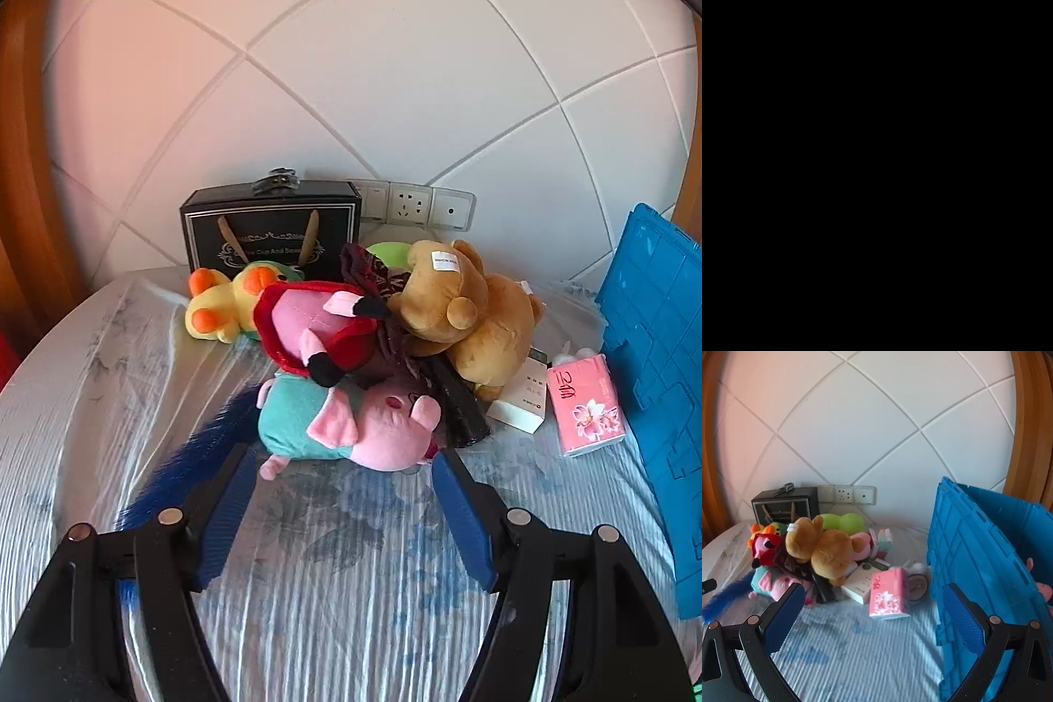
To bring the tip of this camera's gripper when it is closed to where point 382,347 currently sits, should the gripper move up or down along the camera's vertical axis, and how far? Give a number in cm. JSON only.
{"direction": "up", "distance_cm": 4.2}

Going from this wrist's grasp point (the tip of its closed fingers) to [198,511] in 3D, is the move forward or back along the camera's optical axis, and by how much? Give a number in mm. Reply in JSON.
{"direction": "back", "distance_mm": 53}

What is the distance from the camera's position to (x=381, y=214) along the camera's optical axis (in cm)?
57.8

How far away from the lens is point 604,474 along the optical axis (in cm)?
33.6

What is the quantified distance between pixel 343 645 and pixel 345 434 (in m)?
0.193

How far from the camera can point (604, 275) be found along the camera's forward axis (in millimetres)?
639

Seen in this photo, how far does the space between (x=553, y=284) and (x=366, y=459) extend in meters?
0.654

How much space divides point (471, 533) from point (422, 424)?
9.00 inches

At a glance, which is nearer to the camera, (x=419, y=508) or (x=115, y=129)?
(x=419, y=508)

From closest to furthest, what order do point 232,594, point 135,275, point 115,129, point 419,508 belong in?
point 232,594, point 419,508, point 115,129, point 135,275

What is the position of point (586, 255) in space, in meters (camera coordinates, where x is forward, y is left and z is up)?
(0.614, -0.553, 0.229)

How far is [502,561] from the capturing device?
6.1cm

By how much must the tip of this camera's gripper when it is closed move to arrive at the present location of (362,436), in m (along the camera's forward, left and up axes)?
(0.160, -0.015, -0.036)

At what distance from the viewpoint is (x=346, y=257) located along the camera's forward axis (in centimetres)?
38.2

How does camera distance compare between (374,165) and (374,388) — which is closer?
(374,388)

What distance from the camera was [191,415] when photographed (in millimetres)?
350

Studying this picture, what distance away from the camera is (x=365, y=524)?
0.933ft

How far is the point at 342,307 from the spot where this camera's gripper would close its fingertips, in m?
0.163

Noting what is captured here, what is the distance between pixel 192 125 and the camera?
433mm

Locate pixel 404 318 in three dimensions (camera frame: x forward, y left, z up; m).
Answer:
(0.295, -0.048, 0.029)

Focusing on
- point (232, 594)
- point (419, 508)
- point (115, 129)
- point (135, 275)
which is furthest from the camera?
point (135, 275)

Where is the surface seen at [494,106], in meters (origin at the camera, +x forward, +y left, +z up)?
(0.442, -0.262, 0.446)

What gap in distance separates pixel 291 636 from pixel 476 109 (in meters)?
0.772

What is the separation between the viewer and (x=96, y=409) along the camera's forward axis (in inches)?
13.71

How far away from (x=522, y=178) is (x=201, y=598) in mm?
795

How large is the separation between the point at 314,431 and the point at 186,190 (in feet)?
1.693

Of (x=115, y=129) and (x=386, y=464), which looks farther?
(x=115, y=129)
